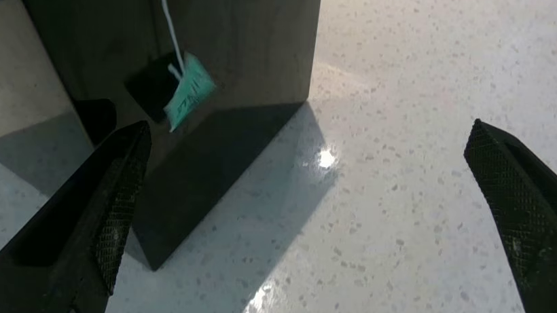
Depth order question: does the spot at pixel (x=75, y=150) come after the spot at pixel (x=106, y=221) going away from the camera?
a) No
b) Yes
b) Yes
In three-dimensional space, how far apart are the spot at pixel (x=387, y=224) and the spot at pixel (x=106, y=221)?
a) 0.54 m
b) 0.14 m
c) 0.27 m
b) 0.14 m
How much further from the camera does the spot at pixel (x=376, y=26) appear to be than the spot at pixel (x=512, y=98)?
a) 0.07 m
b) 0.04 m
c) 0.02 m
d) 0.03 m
b) 0.04 m
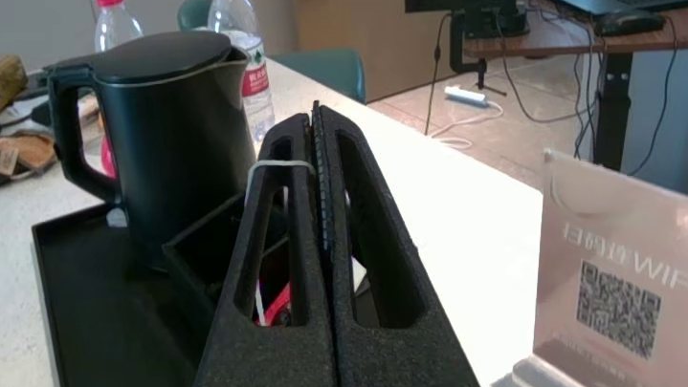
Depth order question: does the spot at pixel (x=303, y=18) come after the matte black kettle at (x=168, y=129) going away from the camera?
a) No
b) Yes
b) Yes
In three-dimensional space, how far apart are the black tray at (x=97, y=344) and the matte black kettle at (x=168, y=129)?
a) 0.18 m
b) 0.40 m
a) 0.18 m
